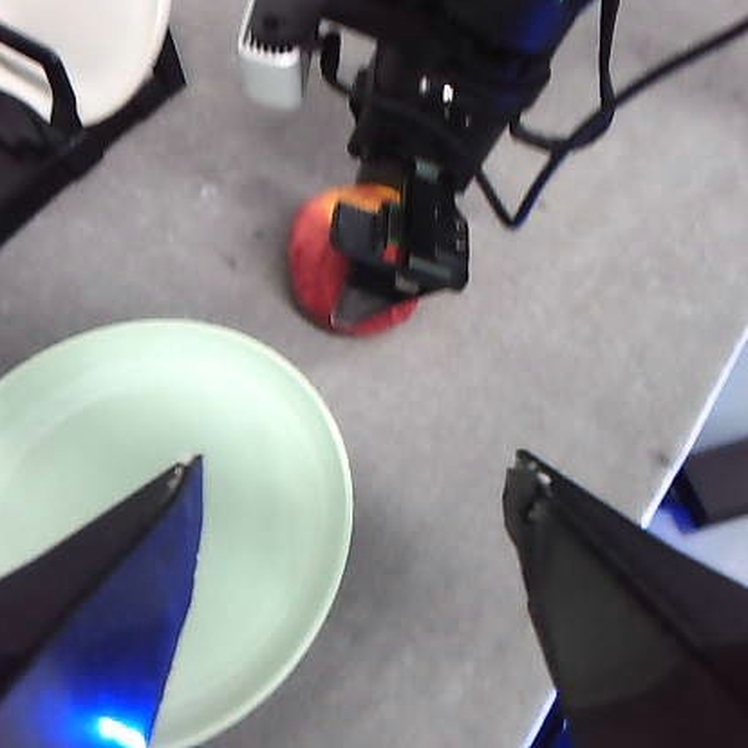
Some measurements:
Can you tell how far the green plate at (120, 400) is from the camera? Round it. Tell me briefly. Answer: Close to 42 cm.
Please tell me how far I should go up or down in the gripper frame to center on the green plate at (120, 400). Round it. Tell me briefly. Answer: It's 12 cm down.
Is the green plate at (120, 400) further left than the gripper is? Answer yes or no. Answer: yes
